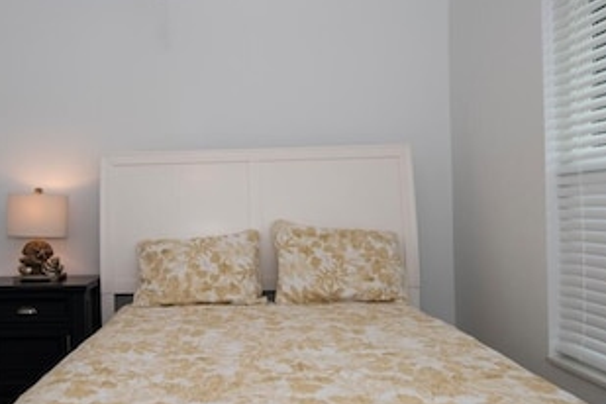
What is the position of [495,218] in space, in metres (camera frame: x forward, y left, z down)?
(2.84, -0.87, 0.08)

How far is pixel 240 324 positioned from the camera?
6.86ft

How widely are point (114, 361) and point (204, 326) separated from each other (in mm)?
524

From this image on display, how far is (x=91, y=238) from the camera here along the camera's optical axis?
9.95 feet

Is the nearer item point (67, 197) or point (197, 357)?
point (197, 357)

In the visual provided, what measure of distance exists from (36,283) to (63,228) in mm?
335

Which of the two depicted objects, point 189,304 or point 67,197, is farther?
point 67,197

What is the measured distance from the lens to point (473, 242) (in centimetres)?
307

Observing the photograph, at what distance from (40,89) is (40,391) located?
2195 millimetres

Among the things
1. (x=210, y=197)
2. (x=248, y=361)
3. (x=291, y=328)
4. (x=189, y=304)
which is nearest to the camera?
(x=248, y=361)

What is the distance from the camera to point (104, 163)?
2.85m

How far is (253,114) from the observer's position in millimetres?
3153

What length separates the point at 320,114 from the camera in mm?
3205

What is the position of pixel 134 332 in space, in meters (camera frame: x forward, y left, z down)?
(1.95, 0.62, 0.48)

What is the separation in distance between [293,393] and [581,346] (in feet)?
4.60

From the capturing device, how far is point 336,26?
10.6ft

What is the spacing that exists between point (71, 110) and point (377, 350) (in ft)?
7.26

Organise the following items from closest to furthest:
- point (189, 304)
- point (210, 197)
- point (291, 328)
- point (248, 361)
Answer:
point (248, 361) → point (291, 328) → point (189, 304) → point (210, 197)

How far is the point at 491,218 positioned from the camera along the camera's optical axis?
9.44 feet

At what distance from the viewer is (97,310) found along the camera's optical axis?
9.29 feet

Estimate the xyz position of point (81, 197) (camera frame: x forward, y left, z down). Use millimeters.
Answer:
(3012, 1282, -28)

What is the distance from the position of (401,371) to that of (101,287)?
1.85 m

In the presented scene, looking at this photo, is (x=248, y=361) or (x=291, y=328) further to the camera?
(x=291, y=328)
